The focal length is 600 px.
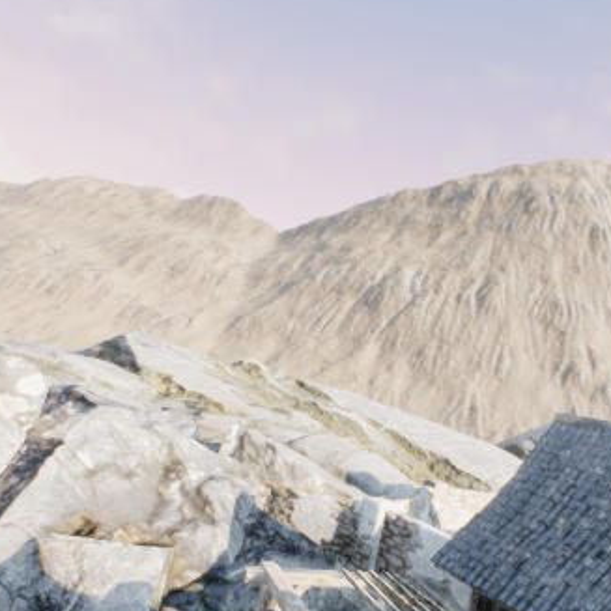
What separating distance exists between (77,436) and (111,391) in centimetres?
843

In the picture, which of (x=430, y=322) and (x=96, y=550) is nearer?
(x=96, y=550)

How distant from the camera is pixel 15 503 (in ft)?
37.5

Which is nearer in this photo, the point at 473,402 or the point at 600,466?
the point at 600,466

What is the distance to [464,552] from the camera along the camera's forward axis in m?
9.70

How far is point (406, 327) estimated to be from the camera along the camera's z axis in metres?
70.7

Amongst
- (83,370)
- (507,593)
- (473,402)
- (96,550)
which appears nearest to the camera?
(507,593)

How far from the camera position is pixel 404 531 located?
14.7 metres

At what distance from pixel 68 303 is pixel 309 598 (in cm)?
7542

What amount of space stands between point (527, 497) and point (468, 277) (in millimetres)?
70381

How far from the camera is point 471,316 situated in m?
70.7

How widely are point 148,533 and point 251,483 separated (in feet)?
12.2

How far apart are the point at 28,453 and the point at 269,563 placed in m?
6.55

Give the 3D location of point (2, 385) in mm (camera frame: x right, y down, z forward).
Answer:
(-6418, 1810, 13010)

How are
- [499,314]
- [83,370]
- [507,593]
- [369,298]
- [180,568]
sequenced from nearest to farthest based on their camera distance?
[507,593] → [180,568] → [83,370] → [499,314] → [369,298]

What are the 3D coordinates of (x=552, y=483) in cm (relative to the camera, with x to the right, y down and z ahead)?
(440, 316, 1001)

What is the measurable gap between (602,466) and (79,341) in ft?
228

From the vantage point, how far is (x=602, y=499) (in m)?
9.10

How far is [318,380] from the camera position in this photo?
63.6 meters

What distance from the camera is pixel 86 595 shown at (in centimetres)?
1092

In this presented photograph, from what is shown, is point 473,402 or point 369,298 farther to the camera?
point 369,298

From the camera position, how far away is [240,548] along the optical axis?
13625 millimetres

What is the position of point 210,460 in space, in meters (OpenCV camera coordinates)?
(-2.57, 4.26, 15.84)
